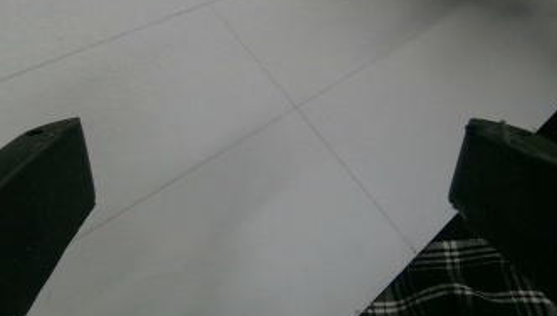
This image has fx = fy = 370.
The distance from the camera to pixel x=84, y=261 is 15.2 cm.
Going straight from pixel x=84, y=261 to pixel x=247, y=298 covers 7.5 cm.
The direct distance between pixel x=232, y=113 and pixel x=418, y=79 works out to 14.1 cm.
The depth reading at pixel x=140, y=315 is 15.1 cm.
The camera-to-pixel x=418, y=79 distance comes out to 26.7 cm.
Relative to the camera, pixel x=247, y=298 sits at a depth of 16.8 cm.
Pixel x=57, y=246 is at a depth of 7.1 cm.
